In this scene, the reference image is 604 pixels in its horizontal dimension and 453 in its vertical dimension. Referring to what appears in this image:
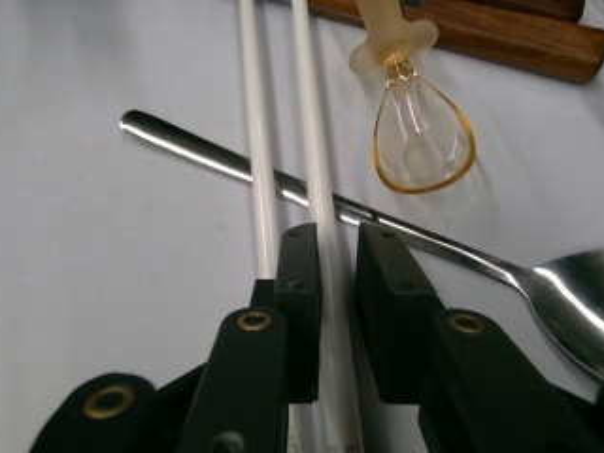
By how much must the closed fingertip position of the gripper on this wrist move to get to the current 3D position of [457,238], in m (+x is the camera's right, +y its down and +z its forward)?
(0.036, -0.003, 0.002)

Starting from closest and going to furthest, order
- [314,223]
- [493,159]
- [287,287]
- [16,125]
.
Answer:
[287,287] < [314,223] < [493,159] < [16,125]

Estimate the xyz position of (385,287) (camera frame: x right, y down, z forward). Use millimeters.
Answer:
(14, 11, 71)

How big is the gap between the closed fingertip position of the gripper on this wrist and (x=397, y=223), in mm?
21

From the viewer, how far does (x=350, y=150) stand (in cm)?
12.8

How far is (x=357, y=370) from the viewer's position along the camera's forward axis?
3.58 inches

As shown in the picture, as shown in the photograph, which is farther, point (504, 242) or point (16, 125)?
point (16, 125)

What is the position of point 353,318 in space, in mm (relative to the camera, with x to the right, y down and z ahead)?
(12, 21, 94)

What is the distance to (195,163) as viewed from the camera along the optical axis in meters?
0.131

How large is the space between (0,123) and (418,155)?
0.478ft

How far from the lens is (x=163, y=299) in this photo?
0.115m

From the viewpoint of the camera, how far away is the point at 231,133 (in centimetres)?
13.5

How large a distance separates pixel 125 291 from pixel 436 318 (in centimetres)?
8.8

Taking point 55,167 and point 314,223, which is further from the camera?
point 55,167

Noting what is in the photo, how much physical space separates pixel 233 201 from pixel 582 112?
0.111 meters

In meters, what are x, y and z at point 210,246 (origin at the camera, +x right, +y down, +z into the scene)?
(-0.027, 0.006, 0.120)

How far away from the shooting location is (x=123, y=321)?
113 millimetres

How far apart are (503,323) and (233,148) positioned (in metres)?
0.093

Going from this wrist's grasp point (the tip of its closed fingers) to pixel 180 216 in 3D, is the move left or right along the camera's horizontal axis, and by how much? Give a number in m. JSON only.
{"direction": "left", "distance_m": 0.044}

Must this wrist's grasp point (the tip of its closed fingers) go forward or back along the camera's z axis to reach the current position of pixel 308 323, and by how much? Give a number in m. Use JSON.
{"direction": "back", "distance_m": 0.044}

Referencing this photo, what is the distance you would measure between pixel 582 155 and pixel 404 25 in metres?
0.065

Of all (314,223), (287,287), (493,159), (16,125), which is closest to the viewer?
(287,287)

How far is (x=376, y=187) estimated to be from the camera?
0.402 ft

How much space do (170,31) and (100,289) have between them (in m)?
0.101

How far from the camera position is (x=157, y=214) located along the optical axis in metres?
0.125

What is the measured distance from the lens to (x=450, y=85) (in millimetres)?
135

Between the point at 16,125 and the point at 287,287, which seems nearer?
the point at 287,287
